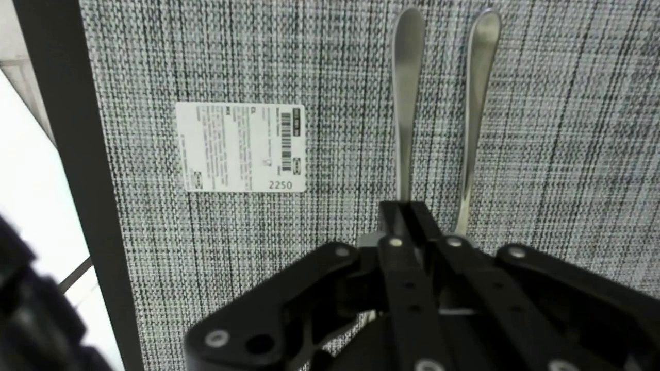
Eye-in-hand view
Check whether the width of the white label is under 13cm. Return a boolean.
True
